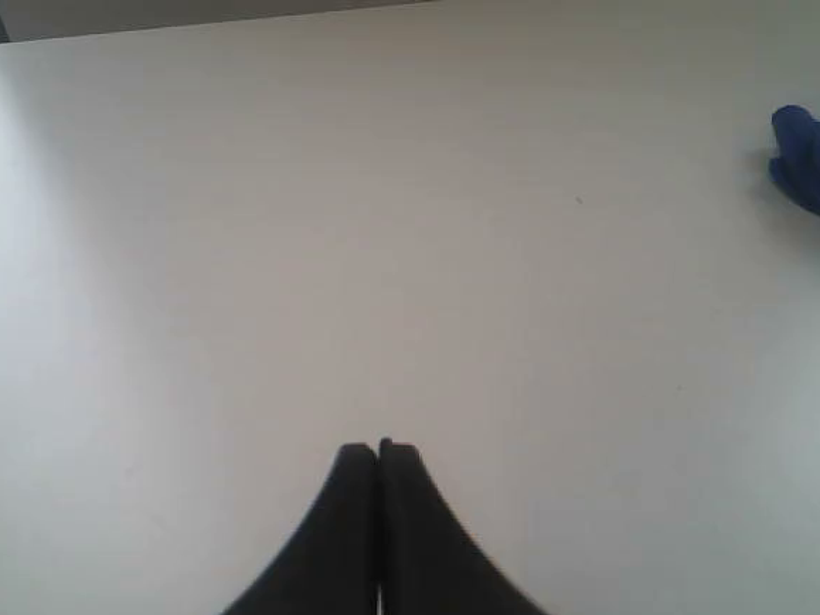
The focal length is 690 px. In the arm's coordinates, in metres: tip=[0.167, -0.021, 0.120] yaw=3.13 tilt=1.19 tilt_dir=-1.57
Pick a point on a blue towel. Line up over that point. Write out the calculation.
Blue towel: at (802, 158)
Going straight down, the gripper lands: below the picture
Offset right in the picture: about 0.230 m
Offset up in the picture: about 0.270 m
Picture right, in the arm's axes = (cos(yaw), sin(yaw)) = (cos(3.13), sin(3.13)) = (-1.000, 0.012)
Picture up, in the arm's axes = (-sin(yaw), cos(yaw)) = (-0.012, -1.000)
Move = offset right * picture right + offset up * picture up = 0.230 * (-1.000, 0.012) + 0.270 * (-0.012, -1.000) = (-0.233, -0.267) m
Goal = tip + move = (0.167, -0.021) + (-0.233, -0.267) = (-0.066, -0.288) m
Distance to move = sqrt((-0.233)^2 + (-0.267)^2) = 0.354 m
Lined up already (within 0.02 m)? 0.354 >= 0.02, so no
